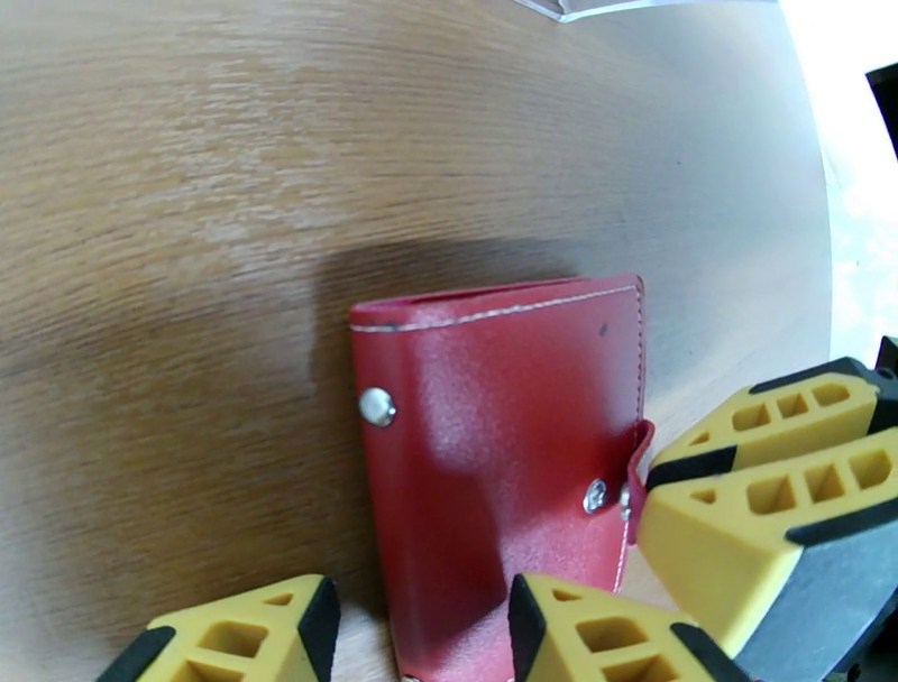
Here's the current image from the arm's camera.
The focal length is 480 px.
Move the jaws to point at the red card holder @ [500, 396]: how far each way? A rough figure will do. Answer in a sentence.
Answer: Go 1 centimetre right and 4 centimetres up.
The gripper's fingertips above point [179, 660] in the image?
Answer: Yes.
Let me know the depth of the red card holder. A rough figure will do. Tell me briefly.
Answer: 8 centimetres from the camera.
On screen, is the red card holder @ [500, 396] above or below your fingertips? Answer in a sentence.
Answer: In the picture, the red card holder @ [500, 396] is above the fingertips.
